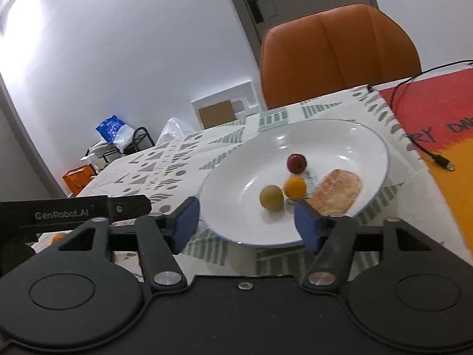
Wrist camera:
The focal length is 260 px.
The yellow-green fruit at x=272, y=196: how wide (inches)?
~1.0in

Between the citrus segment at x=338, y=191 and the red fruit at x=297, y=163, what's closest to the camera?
the citrus segment

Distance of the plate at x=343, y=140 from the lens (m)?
~0.300m

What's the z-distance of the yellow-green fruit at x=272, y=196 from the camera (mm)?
~259mm

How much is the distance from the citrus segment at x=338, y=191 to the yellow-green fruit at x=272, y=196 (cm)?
~6.6cm

